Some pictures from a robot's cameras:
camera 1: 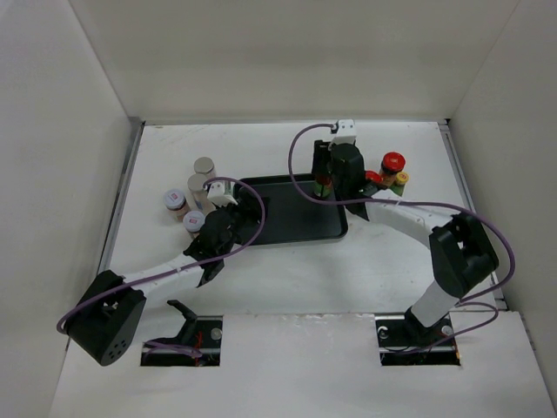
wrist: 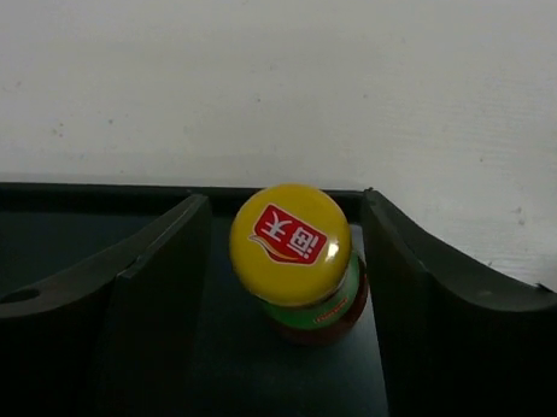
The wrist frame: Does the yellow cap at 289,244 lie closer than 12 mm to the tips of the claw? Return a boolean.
False
